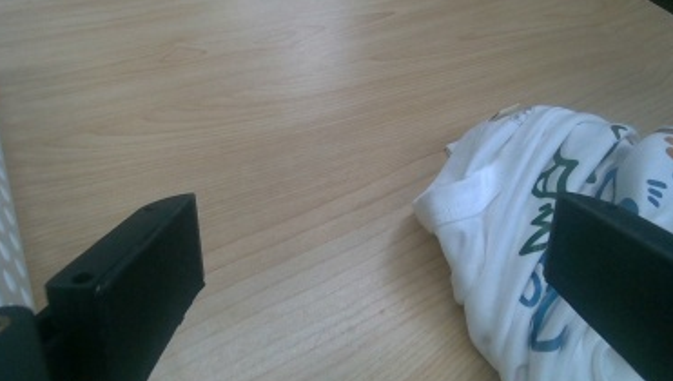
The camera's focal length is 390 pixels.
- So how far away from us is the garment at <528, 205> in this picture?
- 6.9 inches
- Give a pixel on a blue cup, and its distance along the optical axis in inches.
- I can't find the blue cup in this picture.
